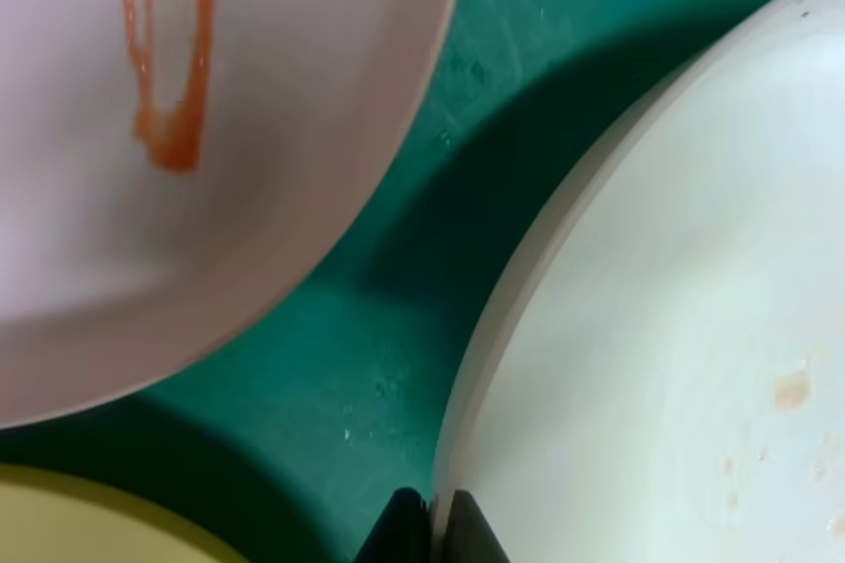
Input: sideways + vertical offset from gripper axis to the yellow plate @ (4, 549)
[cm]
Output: 9.6 left and 3.3 down
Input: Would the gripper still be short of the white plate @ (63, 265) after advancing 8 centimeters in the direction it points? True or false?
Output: false
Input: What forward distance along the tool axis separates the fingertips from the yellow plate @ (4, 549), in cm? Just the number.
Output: 2.2
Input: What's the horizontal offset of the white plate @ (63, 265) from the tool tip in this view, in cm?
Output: 7.1 left
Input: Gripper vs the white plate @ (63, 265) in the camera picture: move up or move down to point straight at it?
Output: up
